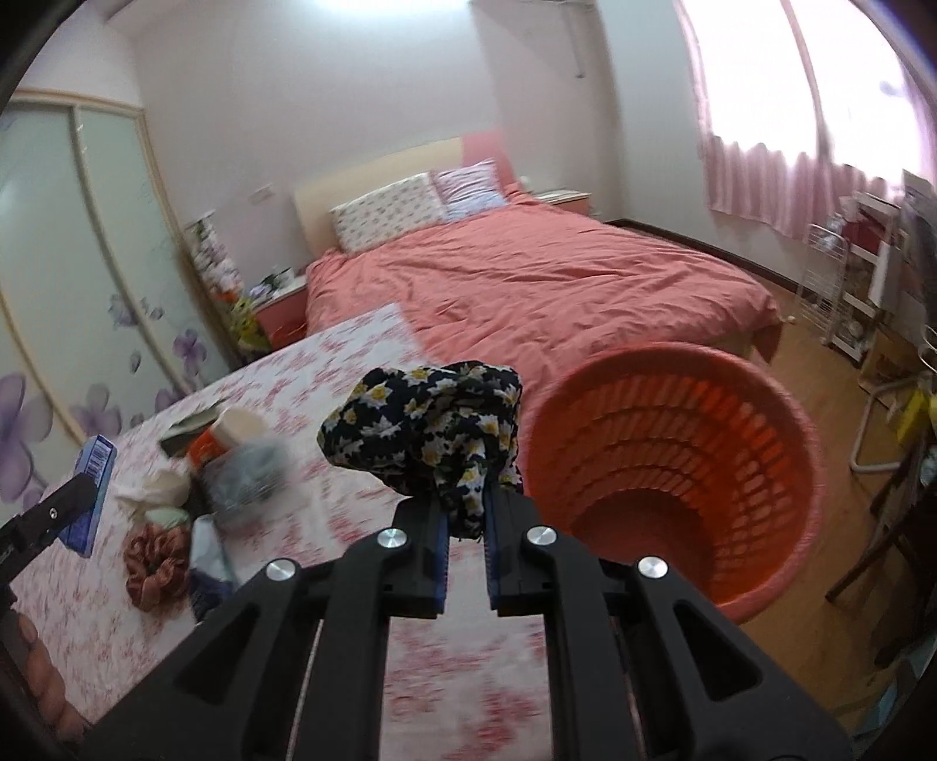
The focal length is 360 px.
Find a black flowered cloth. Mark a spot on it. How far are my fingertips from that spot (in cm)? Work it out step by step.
Where the fingertips would meet: pixel (469, 482), depth ≈ 12.9 cm
Black flowered cloth: pixel (427, 427), depth ≈ 10.3 cm
Ahead = object depth − fingertip depth = 10.3 − 12.9 = -2.6 cm
Right of the fingertips ≈ -1.2 cm
Down from the fingertips ≈ -2.4 cm
Distance = √(ahead² + right² + down²) = √((-2.6)² + (-1.2)² + (-2.4)²) = 3.7 cm
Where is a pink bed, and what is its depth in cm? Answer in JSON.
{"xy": [527, 274], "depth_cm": 119.0}
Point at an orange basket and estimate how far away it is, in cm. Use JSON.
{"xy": [673, 469], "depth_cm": 39.6}
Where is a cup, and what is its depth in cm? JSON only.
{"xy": [236, 424], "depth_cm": 28.3}
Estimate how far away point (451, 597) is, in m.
0.186
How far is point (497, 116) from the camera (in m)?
2.086
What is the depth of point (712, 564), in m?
0.313
